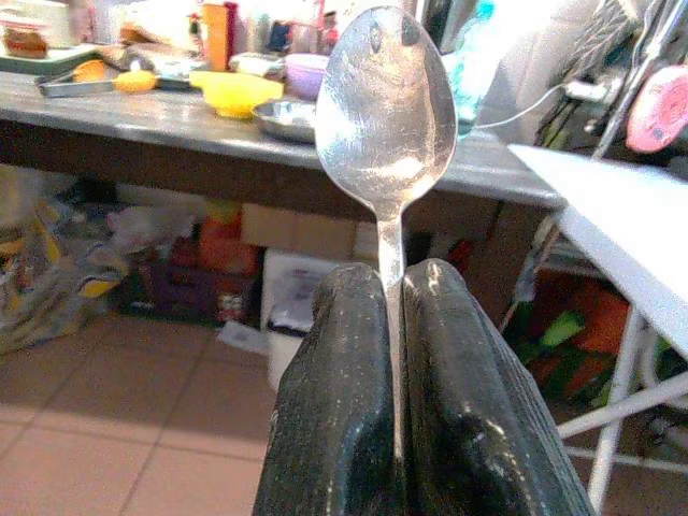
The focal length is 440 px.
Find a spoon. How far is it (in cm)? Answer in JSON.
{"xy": [385, 123], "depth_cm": 12.4}
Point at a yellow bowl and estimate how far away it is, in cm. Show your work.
Pixel: (232, 94)
Endpoints: (203, 93), (279, 98)
Size in pixels = √((279 − 203)² + (98 − 93)²) = 76 px
Actual size ≈ 12.0 cm
Depth = focal length × actual size / size in pixels = 440 × 12.0 / 76 = 69.5 cm
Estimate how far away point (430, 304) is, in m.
0.076
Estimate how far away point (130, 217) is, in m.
1.216
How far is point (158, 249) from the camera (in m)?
1.270
